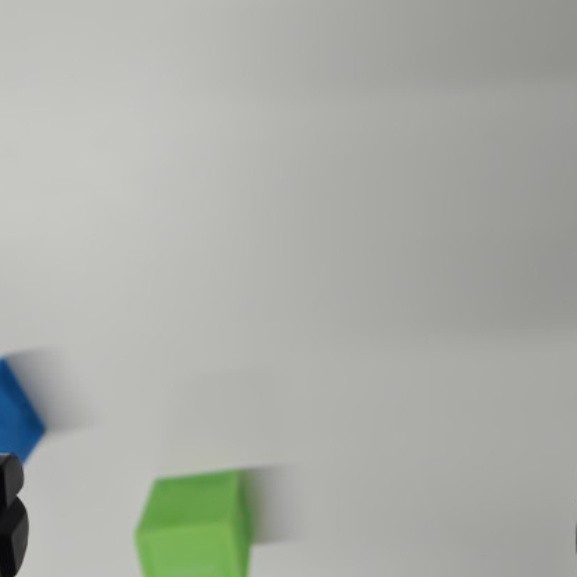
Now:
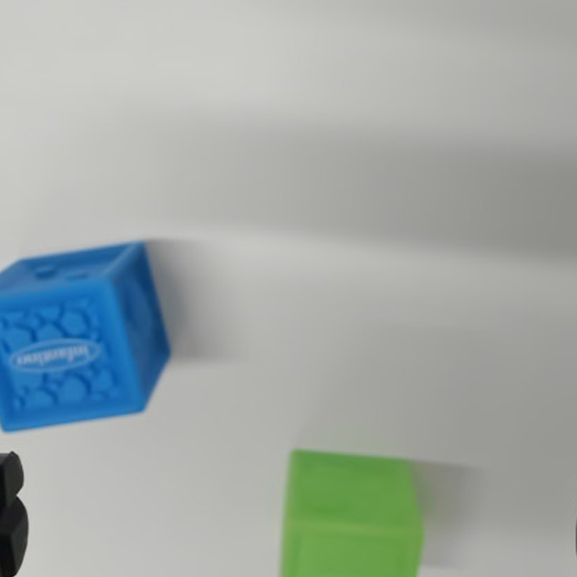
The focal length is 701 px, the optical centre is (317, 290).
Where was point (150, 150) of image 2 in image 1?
out of view
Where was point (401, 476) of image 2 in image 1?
[230, 483]
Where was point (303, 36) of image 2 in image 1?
[70, 199]
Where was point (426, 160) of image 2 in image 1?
[182, 261]
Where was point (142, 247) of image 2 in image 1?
[3, 362]
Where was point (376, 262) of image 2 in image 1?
[170, 337]
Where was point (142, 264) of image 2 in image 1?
[5, 374]
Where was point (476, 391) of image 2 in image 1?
[271, 411]
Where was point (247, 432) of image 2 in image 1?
[118, 473]
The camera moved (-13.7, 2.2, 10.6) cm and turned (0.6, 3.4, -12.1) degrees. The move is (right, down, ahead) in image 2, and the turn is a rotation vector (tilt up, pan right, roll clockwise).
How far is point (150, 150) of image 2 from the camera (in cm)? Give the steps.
Same point in image 1: out of view, so can't triangulate
Depth ≈ 28.1 cm
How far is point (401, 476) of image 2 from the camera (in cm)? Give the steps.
Same point in image 1: (230, 483)
Lens distortion: small
Without the rotation = (230, 483) rotated by (-0.6, -3.4, 12.1) degrees = (147, 466)
Parallax in x = 147 - 401 = -254 px
Pixels from centre = 147 - 317 = -170 px
Depth = (focal length · move right - pixels from centre · move ahead) / parallax = (701 · (-13.7) - (-170) · 10.6) / (-254) = (-9603.7 - (-1802)) / (-254) = -7801.7 / (-254) = 30.7 cm
